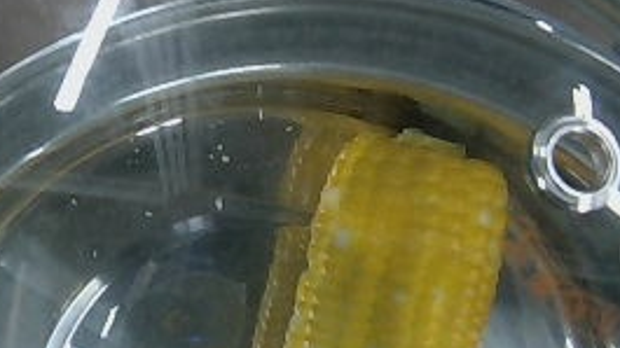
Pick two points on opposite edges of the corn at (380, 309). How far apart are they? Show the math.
True size ≈ 4.6 cm
Edges: (297, 289), (484, 335)
Apparent size = √((484 − 297)² + (335 − 289)²) = 193 px
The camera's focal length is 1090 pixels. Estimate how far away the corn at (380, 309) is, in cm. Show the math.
Depth = focal length × true size ÷ apparent size = 1090 × 4.6 ÷ 193 = 26.0 cm
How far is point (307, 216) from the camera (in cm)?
26.8
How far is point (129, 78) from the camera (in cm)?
20.9
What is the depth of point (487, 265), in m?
0.263
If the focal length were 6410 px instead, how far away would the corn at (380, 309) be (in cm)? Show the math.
Depth = focal length × true size ÷ apparent size = 6410 × 4.6 ÷ 193 = 152.8 cm
